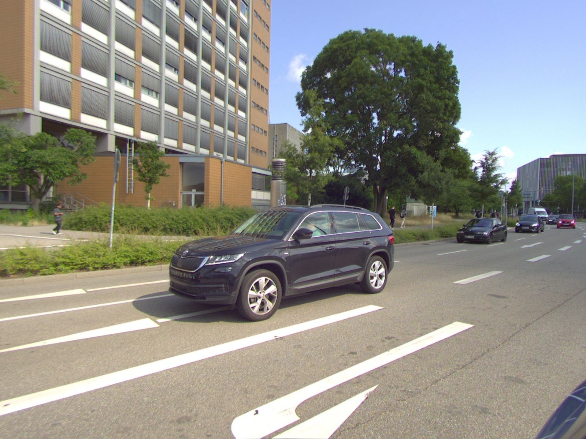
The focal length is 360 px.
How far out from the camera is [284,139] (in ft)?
46.4

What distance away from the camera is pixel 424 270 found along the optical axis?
32.3 feet

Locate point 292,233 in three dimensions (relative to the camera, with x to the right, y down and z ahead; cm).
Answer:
(-2, 21, 558)

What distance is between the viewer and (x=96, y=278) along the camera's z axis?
8.27 m

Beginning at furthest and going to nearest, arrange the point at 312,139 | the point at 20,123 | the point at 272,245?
1. the point at 20,123
2. the point at 312,139
3. the point at 272,245

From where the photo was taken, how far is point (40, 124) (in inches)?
1090

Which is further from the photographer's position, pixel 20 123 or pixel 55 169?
pixel 20 123

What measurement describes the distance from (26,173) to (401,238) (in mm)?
27558

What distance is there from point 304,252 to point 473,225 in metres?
17.9

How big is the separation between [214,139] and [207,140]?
5.66 ft

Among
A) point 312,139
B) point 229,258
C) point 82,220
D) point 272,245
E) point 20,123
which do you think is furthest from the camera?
point 20,123

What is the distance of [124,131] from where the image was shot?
34337 mm

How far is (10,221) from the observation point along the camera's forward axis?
73.3 feet

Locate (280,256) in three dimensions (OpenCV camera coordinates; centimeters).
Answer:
(-18, 53, 539)

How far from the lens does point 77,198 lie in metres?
28.9

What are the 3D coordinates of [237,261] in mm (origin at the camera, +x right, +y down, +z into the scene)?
(-762, 554, 4952)

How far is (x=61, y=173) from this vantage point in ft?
76.6

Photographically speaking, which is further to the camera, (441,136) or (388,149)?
(441,136)

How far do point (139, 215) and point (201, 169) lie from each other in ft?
38.6

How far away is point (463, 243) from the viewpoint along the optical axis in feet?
62.3

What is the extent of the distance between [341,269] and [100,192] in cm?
2737

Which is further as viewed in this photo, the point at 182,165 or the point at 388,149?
the point at 388,149

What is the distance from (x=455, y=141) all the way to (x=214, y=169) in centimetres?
2117
